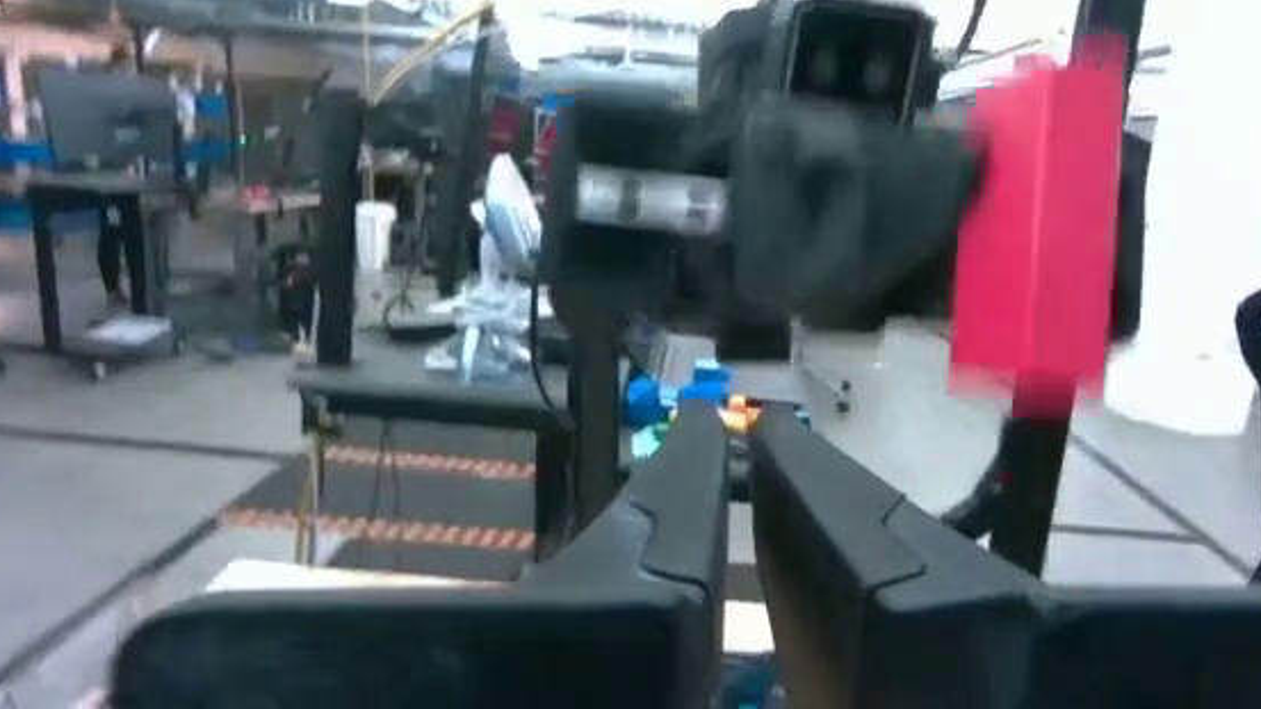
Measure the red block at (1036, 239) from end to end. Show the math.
True size ~ 5.5 cm
Edges: (1025, 389), (1050, 61)
Size in the image = sqrt((1050 - 1025)**2 + (389 - 61)**2) = 329 px
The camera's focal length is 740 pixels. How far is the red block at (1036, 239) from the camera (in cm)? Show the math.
Depth = focal length * true size / size in the image = 740 * 5.5 / 329 = 12.4 cm
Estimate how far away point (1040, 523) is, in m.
0.599
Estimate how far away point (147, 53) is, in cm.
455.2
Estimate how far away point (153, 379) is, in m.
3.880
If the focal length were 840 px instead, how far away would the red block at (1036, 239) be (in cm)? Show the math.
Depth = focal length * true size / size in the image = 840 * 5.5 / 329 = 14.0 cm
